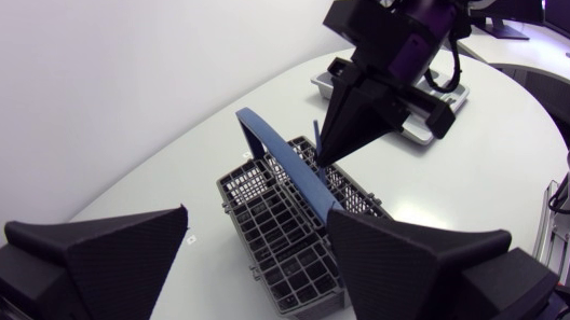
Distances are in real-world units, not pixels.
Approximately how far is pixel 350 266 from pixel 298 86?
716 millimetres

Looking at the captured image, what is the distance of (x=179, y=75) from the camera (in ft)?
2.11

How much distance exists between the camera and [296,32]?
0.84 metres

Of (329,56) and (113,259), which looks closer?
(113,259)

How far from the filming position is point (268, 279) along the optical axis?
224 mm

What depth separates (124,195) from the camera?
564mm

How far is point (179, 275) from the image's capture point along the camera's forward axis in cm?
36.7

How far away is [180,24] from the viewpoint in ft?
1.88

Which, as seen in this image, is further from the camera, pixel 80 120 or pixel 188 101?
pixel 188 101

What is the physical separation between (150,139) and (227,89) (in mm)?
297

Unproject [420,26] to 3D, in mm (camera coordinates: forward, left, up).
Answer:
(154, -112, 105)

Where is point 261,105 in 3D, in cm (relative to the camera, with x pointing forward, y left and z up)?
(71.7, 6.8, 16.5)

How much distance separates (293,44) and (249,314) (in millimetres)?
869

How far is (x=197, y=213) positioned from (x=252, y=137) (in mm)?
241

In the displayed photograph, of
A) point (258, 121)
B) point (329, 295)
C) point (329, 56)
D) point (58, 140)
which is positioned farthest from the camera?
point (329, 56)

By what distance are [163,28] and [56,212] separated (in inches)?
26.55

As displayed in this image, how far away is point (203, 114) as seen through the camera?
752 mm

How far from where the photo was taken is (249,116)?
25.8cm

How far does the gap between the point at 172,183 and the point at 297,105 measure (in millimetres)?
393

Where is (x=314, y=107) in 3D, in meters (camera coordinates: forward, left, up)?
(0.642, -0.081, 0.141)

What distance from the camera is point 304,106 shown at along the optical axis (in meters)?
0.65

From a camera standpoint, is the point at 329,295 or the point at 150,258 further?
the point at 329,295

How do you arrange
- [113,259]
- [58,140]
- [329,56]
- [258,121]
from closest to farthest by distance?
[113,259] → [258,121] → [58,140] → [329,56]
